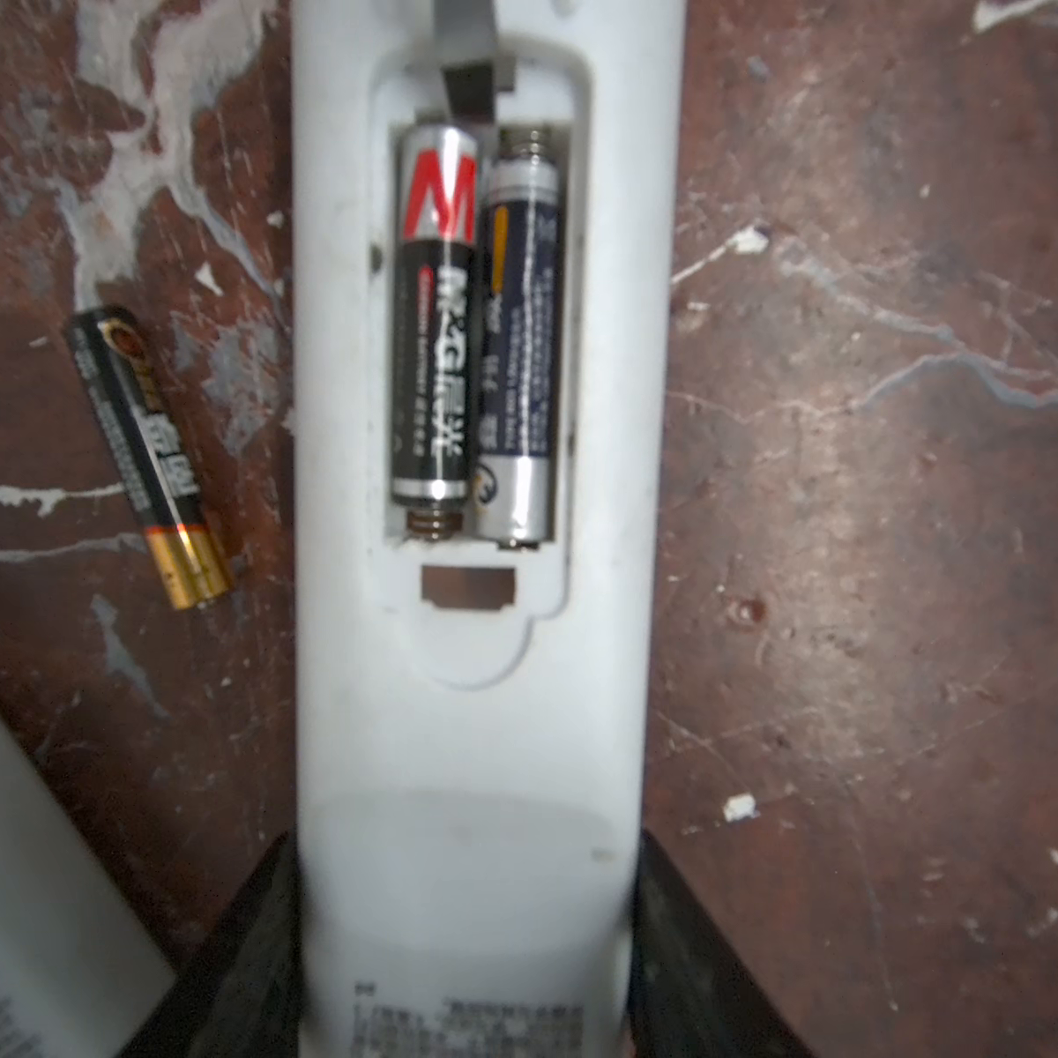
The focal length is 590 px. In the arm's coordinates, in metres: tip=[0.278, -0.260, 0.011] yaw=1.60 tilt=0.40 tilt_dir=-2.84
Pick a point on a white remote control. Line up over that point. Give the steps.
White remote control: at (477, 733)
Spot straight below the gripper: (463, 870)
Error right in the image ≈ 0.003 m
Error up in the image ≈ 0.028 m
Image right, in the arm's axes = (cos(yaw), sin(yaw)) = (cos(1.60), sin(1.60)) = (-0.029, 1.000)
Image up, in the arm's axes = (-sin(yaw), cos(yaw)) = (-1.000, -0.029)
Move = error right * image right + error up * image up = 0.003 * (-0.029, 1.000) + 0.028 * (-1.000, -0.029) = (-0.028, 0.002) m
Target = tip + move = (0.278, -0.260) + (-0.028, 0.002) = (0.250, -0.258) m
Distance to move = sqrt((-0.028)^2 + 0.002^2) = 0.028 m
Lined up before moving (within 0.02 m)? 0.028 >= 0.02, so no
